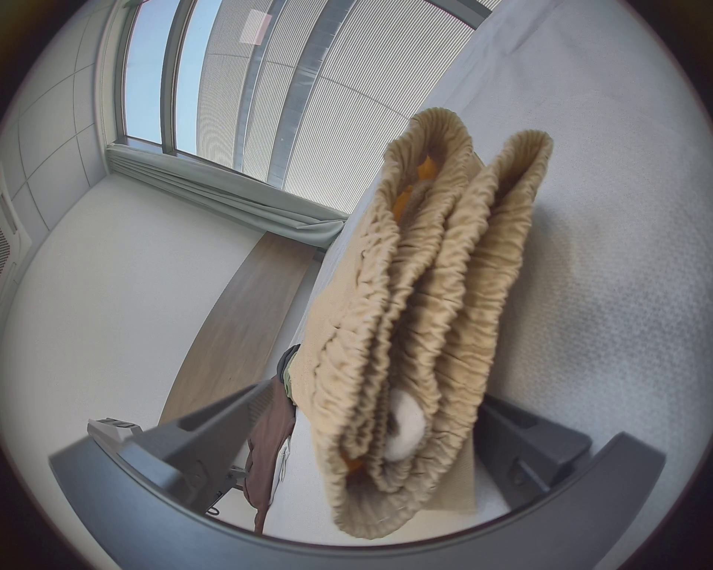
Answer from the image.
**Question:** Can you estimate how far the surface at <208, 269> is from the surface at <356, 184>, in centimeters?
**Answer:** 101.7 cm

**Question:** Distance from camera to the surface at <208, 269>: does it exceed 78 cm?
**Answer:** yep

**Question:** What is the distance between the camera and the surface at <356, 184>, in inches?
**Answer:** 40.0 in

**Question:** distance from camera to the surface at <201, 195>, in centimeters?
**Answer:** 101.7 cm

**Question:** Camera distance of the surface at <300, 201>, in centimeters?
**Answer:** 107.0 cm

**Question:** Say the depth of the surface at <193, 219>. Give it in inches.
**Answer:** 42.7 in

